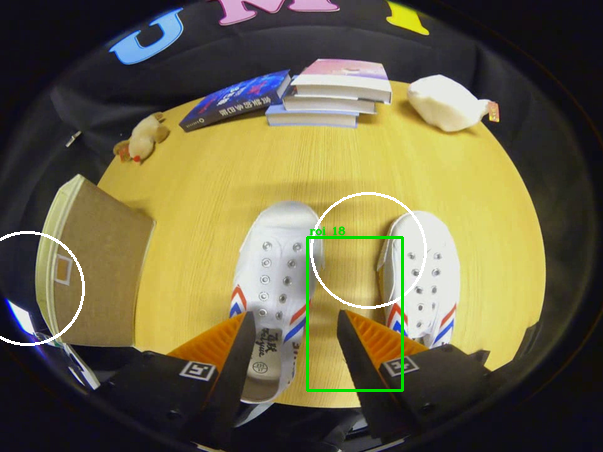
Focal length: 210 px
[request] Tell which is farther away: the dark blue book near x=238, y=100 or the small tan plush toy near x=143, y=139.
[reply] The small tan plush toy.
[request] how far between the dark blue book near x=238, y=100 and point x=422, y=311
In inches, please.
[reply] 18.5 inches.
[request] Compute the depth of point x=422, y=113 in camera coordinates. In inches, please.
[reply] 11.2 inches.
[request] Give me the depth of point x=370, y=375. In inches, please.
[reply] 2.5 inches.
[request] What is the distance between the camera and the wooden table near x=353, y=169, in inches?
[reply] 10.7 inches.
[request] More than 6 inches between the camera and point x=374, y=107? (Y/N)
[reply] Y.
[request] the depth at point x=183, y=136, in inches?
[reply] 15.8 inches.
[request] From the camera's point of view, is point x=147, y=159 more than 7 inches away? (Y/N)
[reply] Y.
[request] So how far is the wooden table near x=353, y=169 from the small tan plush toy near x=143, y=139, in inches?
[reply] 20.4 inches.
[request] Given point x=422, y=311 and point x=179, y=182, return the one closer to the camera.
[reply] Point x=422, y=311.
